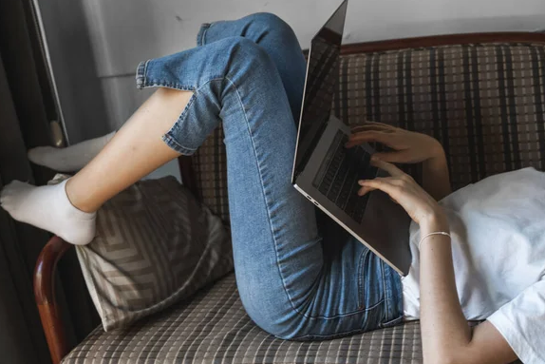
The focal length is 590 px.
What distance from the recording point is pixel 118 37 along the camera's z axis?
1.80m

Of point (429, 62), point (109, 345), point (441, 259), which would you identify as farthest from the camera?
point (429, 62)

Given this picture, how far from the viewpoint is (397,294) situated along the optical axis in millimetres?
1127

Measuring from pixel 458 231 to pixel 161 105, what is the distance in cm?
58

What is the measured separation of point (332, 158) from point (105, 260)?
19.7 inches

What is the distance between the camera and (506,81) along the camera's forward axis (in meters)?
1.43

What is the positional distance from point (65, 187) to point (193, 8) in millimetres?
811

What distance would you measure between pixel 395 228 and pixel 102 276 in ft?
1.93

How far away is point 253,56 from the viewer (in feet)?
3.30

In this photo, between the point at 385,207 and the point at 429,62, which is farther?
the point at 429,62

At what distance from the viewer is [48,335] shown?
3.75ft

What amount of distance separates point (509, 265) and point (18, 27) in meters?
1.19

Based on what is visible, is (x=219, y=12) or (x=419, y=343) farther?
(x=219, y=12)

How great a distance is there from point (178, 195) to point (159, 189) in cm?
7

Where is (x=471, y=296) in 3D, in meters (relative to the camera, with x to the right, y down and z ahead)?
(0.35, 0.20, 1.05)

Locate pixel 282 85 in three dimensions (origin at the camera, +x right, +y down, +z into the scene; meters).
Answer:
(0.02, -0.17, 1.05)

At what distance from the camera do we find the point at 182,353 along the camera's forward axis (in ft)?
3.56

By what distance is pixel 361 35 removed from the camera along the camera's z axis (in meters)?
1.67

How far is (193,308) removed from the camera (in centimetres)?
128

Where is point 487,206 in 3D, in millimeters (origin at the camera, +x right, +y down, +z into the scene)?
(396, 45, 1083)

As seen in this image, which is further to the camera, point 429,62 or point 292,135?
point 429,62

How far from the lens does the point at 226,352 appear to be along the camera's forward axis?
3.54 ft

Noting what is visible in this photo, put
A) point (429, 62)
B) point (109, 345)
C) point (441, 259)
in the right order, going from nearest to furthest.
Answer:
point (441, 259)
point (109, 345)
point (429, 62)
